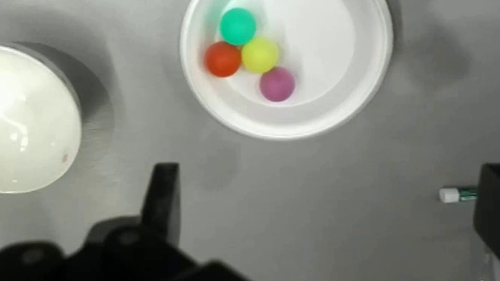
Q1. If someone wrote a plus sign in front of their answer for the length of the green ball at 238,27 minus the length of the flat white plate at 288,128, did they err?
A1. yes

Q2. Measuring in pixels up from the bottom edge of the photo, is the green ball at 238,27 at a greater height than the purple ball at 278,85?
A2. yes

